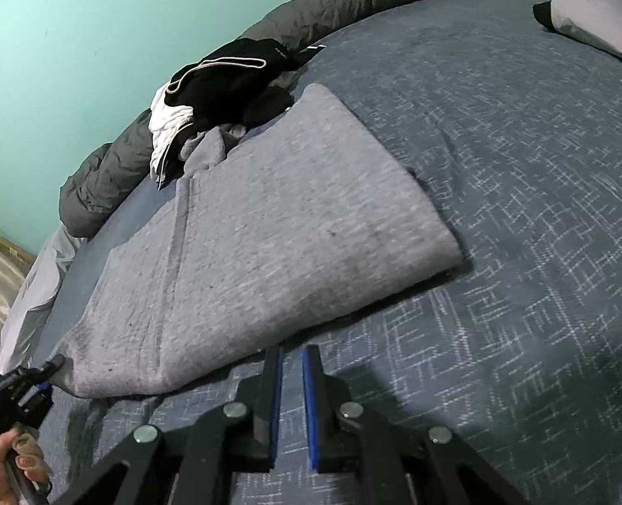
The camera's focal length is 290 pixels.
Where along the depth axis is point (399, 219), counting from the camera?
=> 146 millimeters
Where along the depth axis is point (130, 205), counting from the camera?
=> 735 millimeters
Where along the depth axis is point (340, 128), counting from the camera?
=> 244 millimeters
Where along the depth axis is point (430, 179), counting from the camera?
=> 191 millimeters
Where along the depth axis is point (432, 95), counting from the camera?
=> 248 millimeters
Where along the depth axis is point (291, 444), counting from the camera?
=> 122 millimeters
